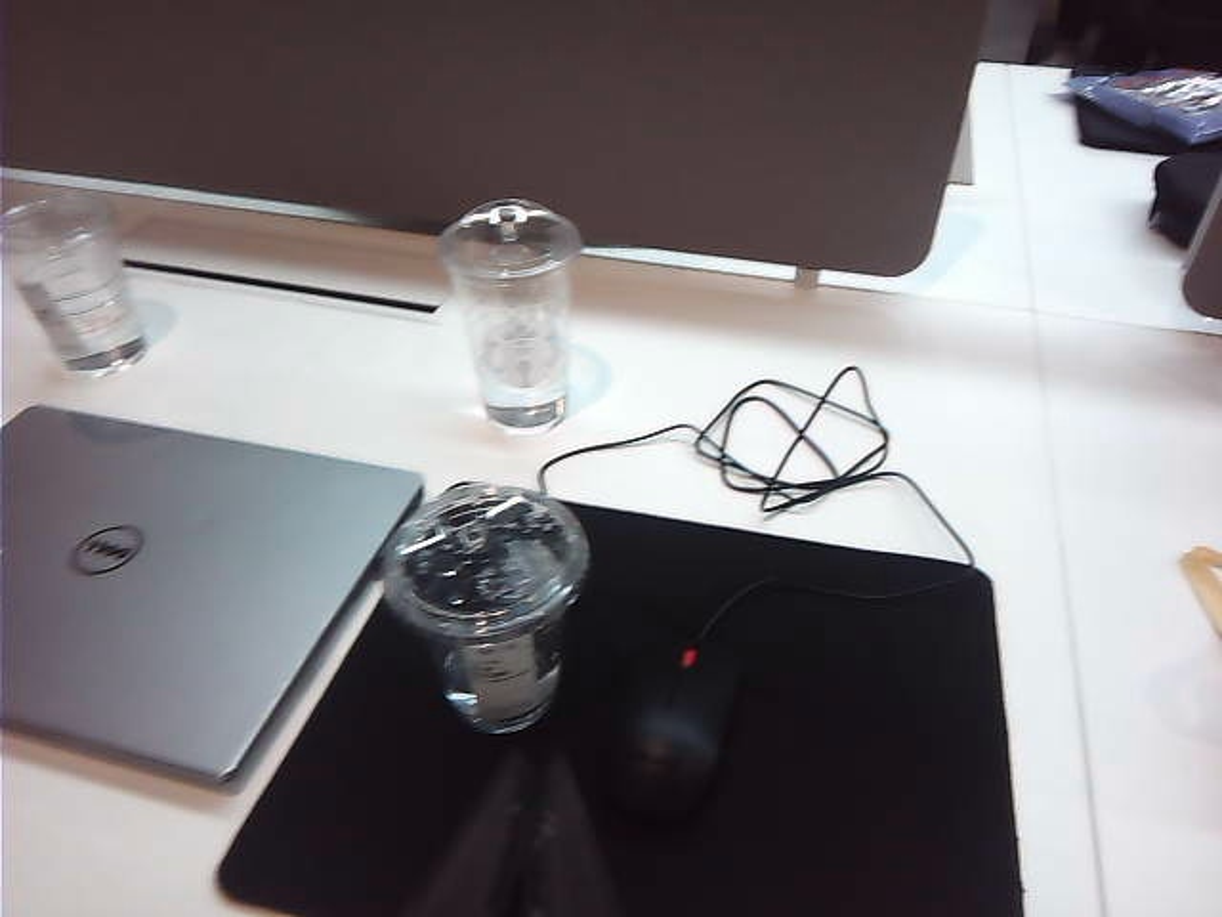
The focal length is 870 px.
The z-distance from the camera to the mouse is 43 centimeters.
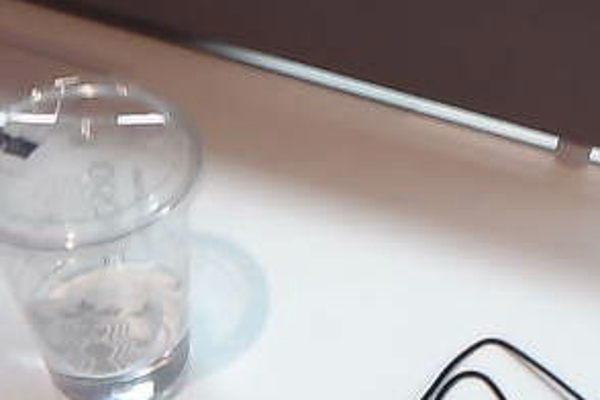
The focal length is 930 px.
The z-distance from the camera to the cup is 37 centimeters.
